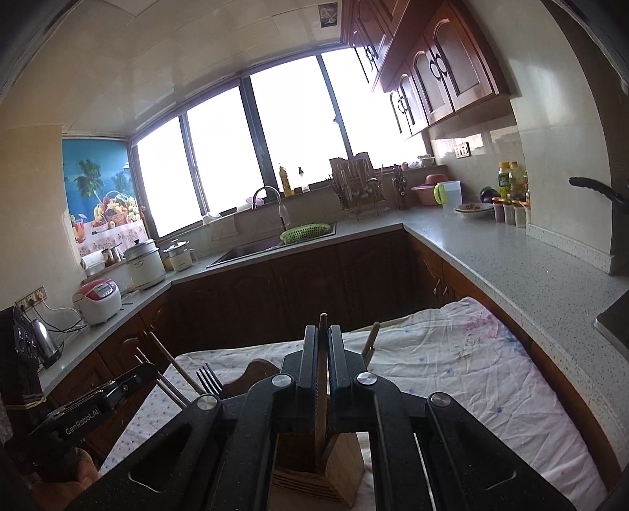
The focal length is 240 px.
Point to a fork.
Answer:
[208, 379]

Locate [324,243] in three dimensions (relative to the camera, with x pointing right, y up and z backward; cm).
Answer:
(2.4, 13.1, -118.8)

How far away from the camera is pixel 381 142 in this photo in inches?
64.28

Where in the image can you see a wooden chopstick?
[323,393]

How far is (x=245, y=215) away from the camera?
5.543ft

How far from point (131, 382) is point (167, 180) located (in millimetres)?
2305

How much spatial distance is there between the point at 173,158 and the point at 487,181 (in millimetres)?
2419

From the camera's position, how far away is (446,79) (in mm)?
626

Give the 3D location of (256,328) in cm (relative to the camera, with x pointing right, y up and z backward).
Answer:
(-37.5, -34.6, -138.5)

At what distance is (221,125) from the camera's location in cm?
166.0

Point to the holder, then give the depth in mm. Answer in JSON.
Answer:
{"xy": [346, 460], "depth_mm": 163}

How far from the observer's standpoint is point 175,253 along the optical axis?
4.898 ft

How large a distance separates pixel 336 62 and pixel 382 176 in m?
1.11

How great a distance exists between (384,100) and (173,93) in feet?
5.72

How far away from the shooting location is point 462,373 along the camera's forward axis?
0.994ft

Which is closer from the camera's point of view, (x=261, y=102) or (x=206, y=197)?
(x=261, y=102)

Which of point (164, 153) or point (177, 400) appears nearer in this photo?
point (177, 400)

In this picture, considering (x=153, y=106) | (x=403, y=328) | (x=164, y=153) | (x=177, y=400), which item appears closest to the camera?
(x=177, y=400)

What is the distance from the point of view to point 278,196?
1.57 m

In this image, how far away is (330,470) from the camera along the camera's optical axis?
0.442ft
